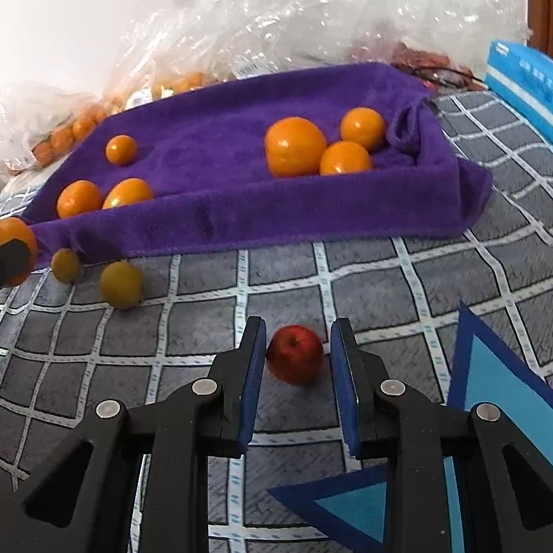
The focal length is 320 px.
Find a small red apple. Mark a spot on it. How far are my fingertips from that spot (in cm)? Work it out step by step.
Where the fingertips would meet: at (299, 334), depth ~ 12.9 cm
Small red apple: at (295, 350), depth ~ 10.3 cm
Ahead = object depth - fingertip depth = 10.3 - 12.9 = -2.6 cm
Right of the fingertips ~ -0.2 cm
Down from the fingertips ~ -0.2 cm
Total distance = sqrt(ahead**2 + right**2 + down**2) = sqrt((-2.6)**2 + (-0.2)**2 + (-0.2)**2) = 2.6 cm
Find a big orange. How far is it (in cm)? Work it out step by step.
Location: (295, 142)
Edge pixels: (265, 149), (326, 143)
Span in pixels = sqrt((326 - 265)**2 + (149 - 143)**2) = 61 px
Physical span ~ 3.8 cm
Depth = focal length * physical span / span in pixels = 320 * 3.8 / 61 = 19.9 cm
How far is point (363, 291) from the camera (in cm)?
14.5
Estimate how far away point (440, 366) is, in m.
0.113
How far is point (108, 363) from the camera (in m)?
0.136
